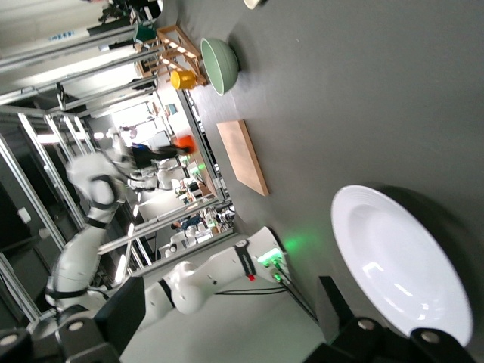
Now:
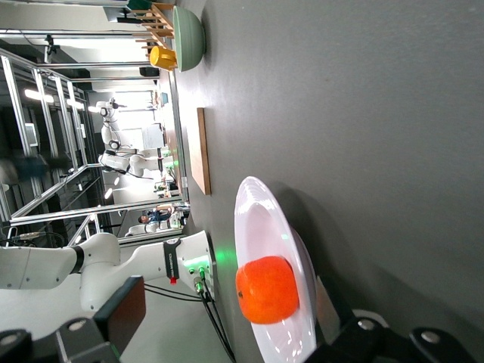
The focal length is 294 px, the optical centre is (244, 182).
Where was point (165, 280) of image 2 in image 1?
[244, 279]
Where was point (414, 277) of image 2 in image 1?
out of view
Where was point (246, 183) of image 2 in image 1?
[349, 190]
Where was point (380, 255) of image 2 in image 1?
out of view
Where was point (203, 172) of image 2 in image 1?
[257, 176]
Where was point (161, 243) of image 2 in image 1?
[232, 248]
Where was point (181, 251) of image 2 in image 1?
[252, 250]
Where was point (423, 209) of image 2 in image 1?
out of view
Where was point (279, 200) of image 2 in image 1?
hidden
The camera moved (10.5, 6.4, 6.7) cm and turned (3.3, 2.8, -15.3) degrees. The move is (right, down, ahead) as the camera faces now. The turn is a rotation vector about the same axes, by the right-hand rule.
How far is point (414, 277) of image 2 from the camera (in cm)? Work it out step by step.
Same point in image 1: out of view, so can't triangulate
Depth ≈ 15.4 cm
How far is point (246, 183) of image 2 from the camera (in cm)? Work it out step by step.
Same point in image 1: (349, 190)
Lens distortion: small
With the camera's turn undone = (349, 190) rotated by (-3.3, -2.8, 15.3) degrees = (326, 232)
Parallax in x = 326 - 246 = 80 px
Pixels from centre = 326 - 244 = 82 px
Depth = (focal length × move right - pixels from centre × move ahead) / parallax = (294 × 10.5 - 82 × 6.7) / 80 = (3087 - 549.4) / 80 = 2537.6 / 80 = 31.7 cm
